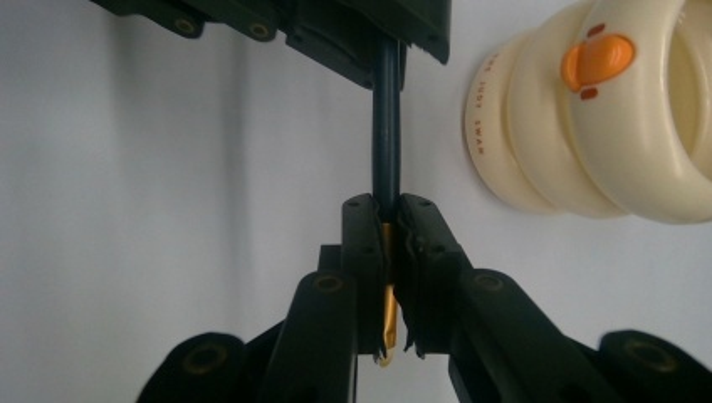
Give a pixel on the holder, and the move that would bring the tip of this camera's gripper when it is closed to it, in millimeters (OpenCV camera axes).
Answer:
[588, 126], offset (76, -34, 19)

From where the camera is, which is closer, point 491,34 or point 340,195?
point 340,195

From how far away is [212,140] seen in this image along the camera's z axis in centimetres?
16.5

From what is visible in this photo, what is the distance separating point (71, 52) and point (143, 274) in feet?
0.312

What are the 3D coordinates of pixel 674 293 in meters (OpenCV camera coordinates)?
(0.241, 0.069, 0.274)

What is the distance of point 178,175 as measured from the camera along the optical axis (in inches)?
6.33

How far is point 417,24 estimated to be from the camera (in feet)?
0.250

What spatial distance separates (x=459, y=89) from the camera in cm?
20.6

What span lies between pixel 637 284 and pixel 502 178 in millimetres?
162

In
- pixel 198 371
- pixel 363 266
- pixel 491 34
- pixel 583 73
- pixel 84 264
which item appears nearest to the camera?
pixel 198 371

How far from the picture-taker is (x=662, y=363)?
2.06 inches

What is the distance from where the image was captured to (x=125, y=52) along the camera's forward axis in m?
0.152

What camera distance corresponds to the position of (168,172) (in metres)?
0.160

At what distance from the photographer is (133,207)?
15.6 centimetres

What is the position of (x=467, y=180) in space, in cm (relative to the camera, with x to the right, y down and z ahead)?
(6.5, -1.2, 21.0)

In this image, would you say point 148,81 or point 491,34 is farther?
point 491,34

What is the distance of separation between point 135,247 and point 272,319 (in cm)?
6.9

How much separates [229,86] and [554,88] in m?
0.140

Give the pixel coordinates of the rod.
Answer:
[387,126]
